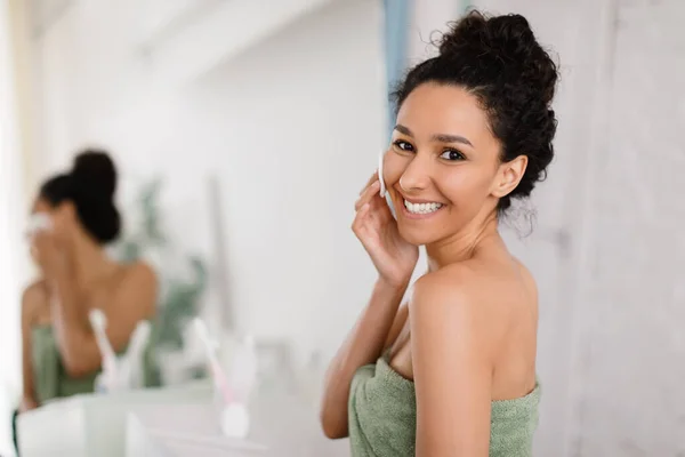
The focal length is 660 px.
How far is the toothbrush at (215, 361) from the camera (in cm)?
105.5
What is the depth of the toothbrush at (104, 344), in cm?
140.4
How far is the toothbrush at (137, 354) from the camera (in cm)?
144.1
